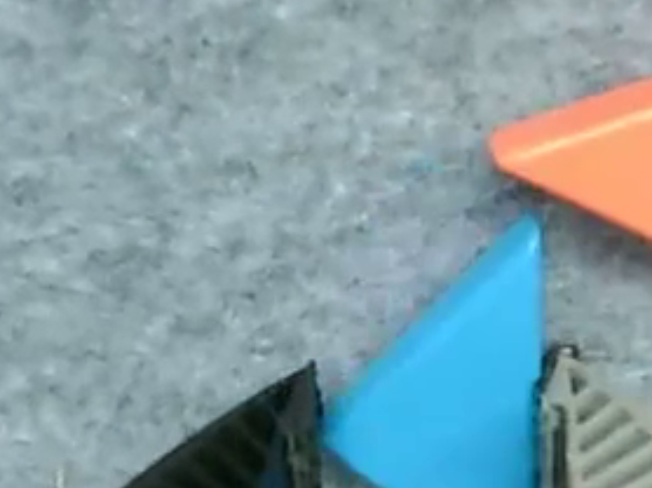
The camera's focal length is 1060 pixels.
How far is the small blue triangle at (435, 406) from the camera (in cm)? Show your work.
Physical span ≈ 2.3 cm
Edges: (334, 405), (536, 407)
Apparent span = √((536 − 334)² + (407 − 405)²) = 202 px
Depth = focal length × physical span / apparent span = 1060 × 2.3 / 202 = 12.1 cm
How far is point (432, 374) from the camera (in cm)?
11.5
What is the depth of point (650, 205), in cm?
10.4
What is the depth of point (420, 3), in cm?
10.7
